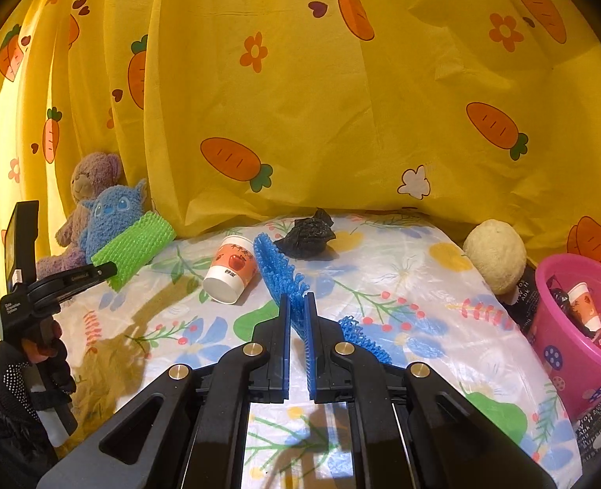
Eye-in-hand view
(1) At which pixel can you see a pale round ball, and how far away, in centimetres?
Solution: (494,253), 32.3 centimeters
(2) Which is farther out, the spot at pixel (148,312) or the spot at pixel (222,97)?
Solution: The spot at pixel (222,97)
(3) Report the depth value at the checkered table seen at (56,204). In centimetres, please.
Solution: No checkered table in view
